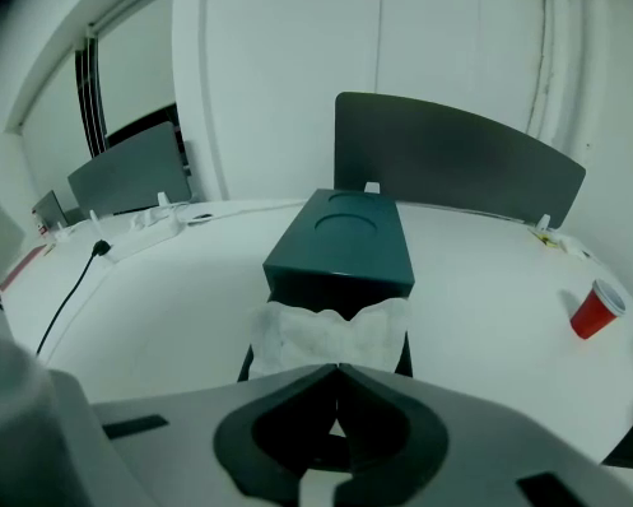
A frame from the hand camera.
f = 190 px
- Who's farther from the camera here, the dark panel at column 459, row 154 or the crumpled white tissue at column 326, row 328?
= dark panel
- Compare the depth of the spot at column 358, row 114 and the spot at column 280, row 190. Which is farther?
= spot at column 280, row 190
- From this vantage point, how far off is the spot at column 234, row 111 (centimeters)? Digits only.
= 47.9
